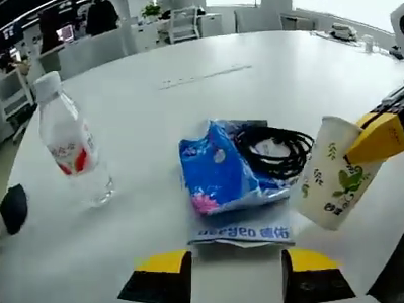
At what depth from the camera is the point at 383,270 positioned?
0.137 metres

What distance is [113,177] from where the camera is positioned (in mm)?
299

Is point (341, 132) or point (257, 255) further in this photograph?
point (257, 255)

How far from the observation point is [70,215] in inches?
9.84

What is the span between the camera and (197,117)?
1.323 ft

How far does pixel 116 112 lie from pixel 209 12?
4.422 meters

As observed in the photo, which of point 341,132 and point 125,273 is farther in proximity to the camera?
point 125,273

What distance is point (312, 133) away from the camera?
32.8cm

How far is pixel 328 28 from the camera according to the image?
1.988 metres

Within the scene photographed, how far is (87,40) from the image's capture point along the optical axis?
89.8cm

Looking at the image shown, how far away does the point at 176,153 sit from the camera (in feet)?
1.065

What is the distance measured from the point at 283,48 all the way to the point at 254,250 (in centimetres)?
87.4

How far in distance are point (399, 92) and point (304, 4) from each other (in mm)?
3030

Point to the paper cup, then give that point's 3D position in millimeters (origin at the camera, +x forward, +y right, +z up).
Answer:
[335, 183], at (135, 98, -24)

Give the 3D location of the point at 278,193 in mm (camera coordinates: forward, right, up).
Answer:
(209, 78, -44)

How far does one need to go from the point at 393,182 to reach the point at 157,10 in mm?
3888

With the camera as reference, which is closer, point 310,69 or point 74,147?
point 74,147

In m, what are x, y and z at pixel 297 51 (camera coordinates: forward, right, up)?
(0.786, 0.393, 0.440)
